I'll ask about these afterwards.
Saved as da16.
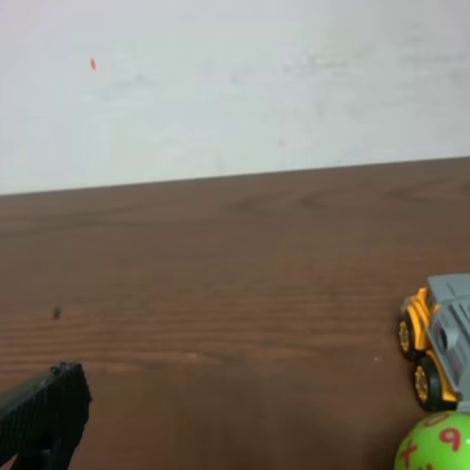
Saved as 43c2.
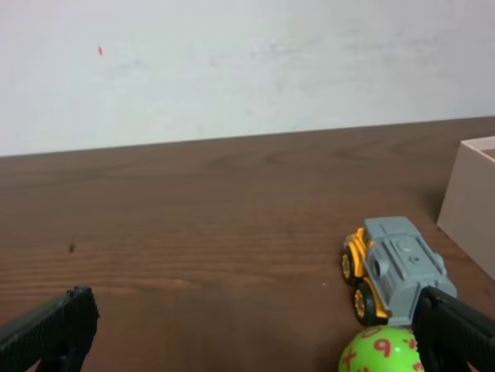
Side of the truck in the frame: right.
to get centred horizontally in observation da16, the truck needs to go left.
